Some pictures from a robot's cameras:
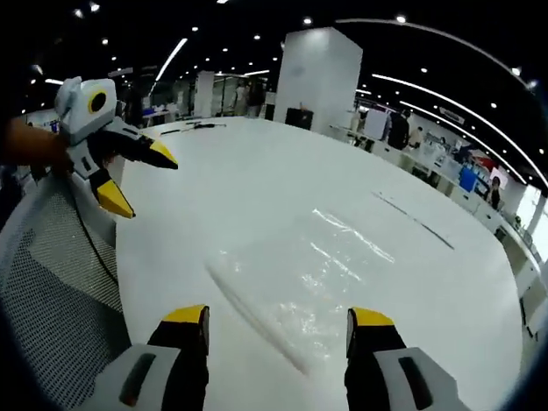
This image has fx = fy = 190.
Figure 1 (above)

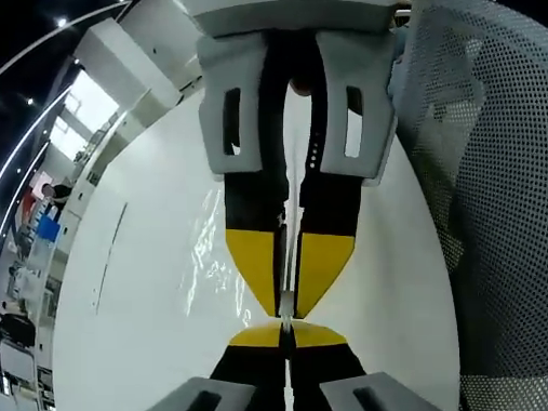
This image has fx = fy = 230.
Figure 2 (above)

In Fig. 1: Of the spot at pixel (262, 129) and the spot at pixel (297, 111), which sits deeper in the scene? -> The spot at pixel (297, 111).
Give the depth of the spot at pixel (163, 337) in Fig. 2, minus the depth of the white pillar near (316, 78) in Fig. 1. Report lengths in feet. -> -6 ft.
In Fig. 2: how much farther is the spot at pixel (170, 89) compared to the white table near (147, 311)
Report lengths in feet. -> 10 ft.
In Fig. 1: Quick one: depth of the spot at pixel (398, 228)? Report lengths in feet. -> 1 ft.
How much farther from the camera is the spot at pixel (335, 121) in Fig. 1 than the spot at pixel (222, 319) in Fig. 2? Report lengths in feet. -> 8 ft.
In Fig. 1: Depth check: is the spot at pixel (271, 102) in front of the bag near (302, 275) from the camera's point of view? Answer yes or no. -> No.
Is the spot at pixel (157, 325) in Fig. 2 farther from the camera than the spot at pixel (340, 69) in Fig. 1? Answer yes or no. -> No.
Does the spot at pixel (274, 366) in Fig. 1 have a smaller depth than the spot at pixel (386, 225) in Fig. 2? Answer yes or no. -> Yes.
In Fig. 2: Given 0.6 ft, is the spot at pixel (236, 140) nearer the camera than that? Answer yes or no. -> Yes.
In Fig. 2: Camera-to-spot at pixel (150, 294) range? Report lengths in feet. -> 1 ft.
